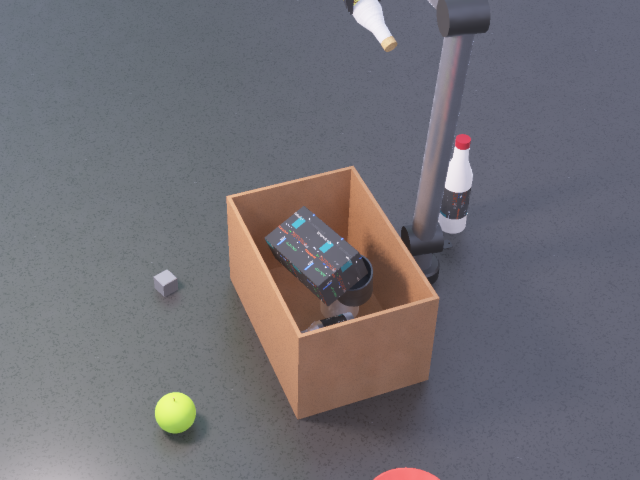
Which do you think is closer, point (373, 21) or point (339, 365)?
point (339, 365)

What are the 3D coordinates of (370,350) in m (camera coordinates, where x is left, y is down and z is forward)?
(-0.088, 0.193, 1.953)

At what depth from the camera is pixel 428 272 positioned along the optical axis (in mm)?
2236

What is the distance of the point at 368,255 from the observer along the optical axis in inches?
86.85

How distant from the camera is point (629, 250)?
7.696 feet

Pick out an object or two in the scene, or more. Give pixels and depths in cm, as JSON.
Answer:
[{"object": "bottle", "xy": [457, 188], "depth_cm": 228.5}]

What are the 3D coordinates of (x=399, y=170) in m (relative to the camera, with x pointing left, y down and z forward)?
(-0.179, -0.156, 2.519)

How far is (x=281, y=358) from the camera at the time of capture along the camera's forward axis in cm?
200.8

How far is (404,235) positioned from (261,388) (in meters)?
0.421

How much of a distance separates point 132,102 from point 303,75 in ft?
1.400

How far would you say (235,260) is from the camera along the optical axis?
2173 millimetres

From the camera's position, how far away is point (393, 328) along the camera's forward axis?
1.937 meters

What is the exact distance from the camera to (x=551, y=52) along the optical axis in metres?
2.875

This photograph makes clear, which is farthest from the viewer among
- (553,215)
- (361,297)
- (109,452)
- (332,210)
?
(553,215)

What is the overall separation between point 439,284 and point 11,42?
1327mm

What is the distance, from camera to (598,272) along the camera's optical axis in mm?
2296

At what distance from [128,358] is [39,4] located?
4.226 feet

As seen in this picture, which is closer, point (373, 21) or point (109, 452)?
point (109, 452)
